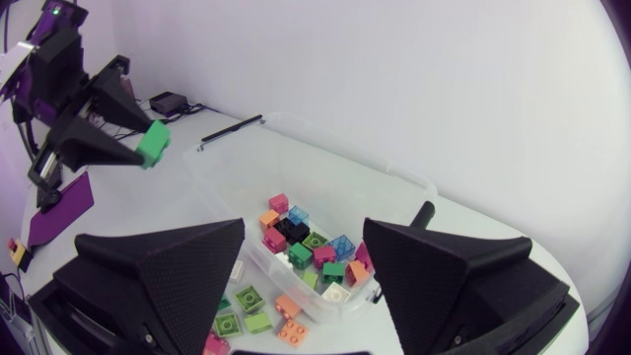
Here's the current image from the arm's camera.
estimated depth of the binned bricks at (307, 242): 35 centimetres.
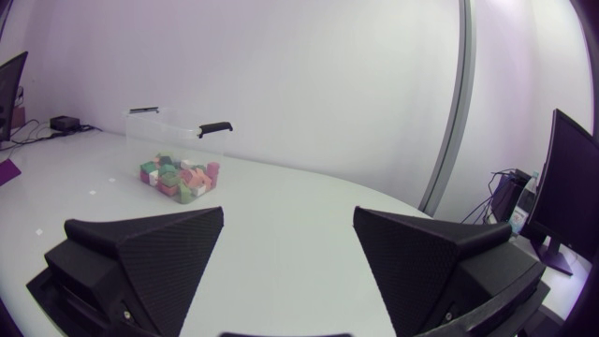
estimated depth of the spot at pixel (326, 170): 84 centimetres.
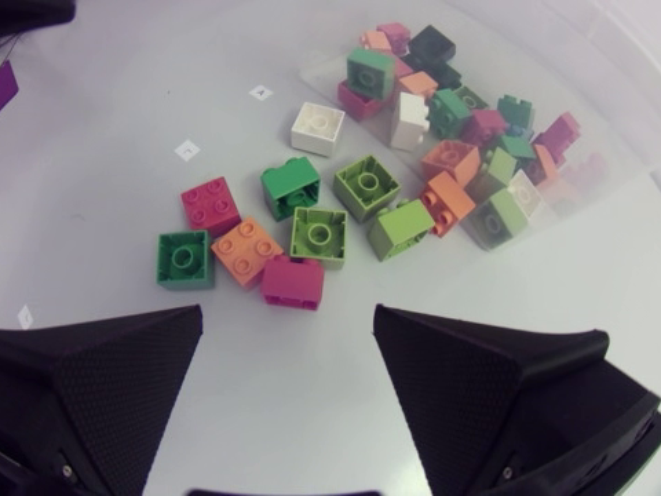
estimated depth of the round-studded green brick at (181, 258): 17 centimetres.
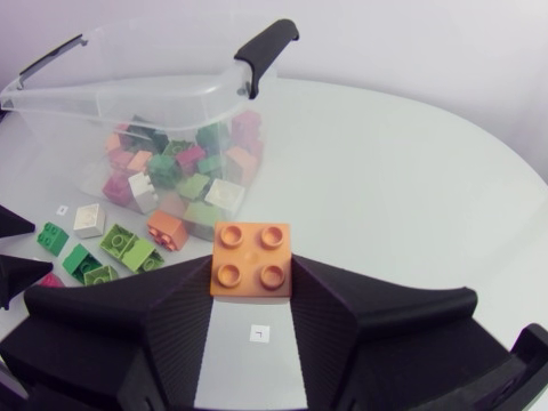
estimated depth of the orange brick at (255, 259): 10 centimetres.
